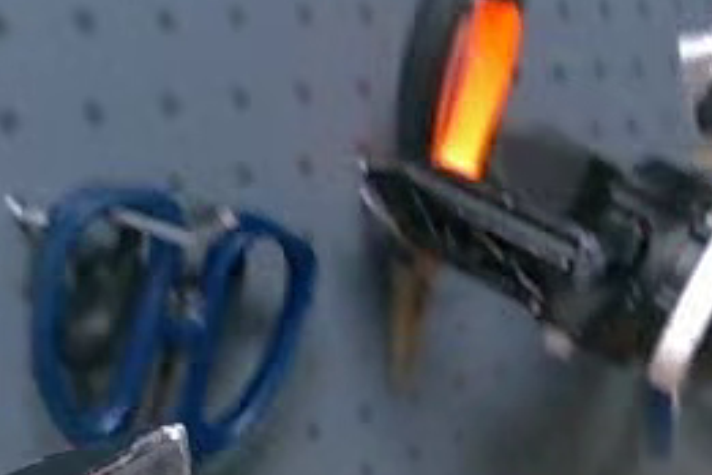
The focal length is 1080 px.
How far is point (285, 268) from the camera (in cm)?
35.0
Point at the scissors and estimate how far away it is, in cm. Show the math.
Position in the image: (140, 279)
Edge pixels: (33, 306), (298, 336)
Size in the image = sqrt((298 - 33)**2 + (336 - 306)**2) = 267 px
True size ~ 7.8 cm
Depth = focal length * true size / size in the image = 1080 * 7.8 / 267 = 31.6 cm
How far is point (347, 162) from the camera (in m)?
0.355
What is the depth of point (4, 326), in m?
0.294
